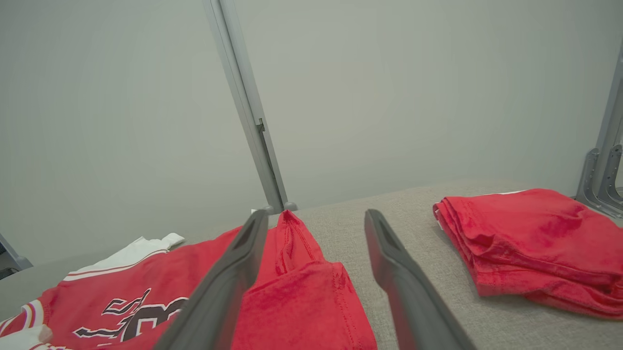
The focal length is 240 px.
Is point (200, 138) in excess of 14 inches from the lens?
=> Yes.
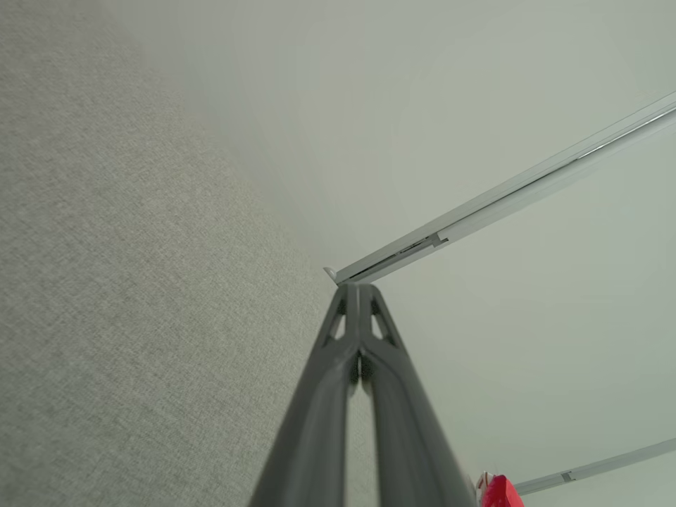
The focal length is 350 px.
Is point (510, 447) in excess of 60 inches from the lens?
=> No.
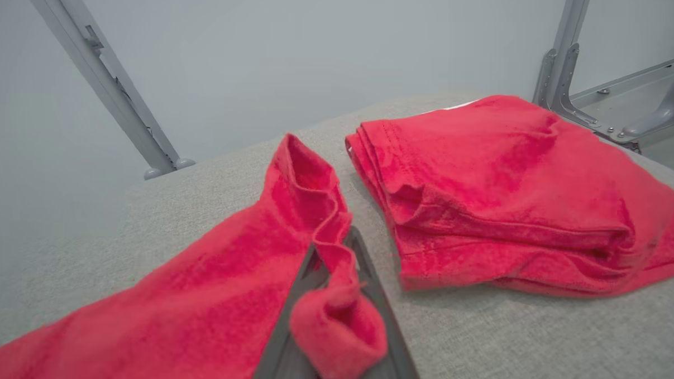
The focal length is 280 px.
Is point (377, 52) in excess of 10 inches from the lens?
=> Yes.
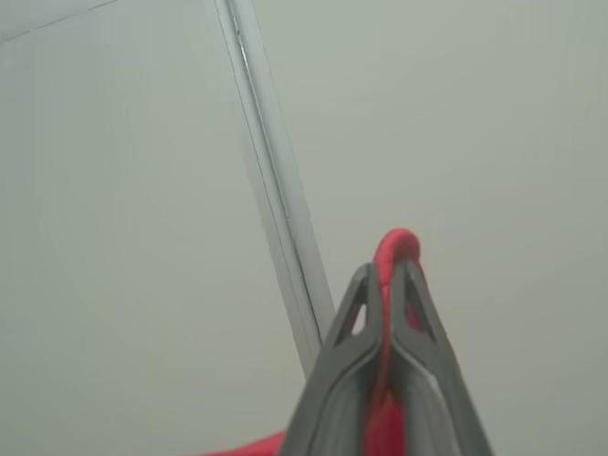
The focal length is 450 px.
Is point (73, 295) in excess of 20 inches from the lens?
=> Yes.
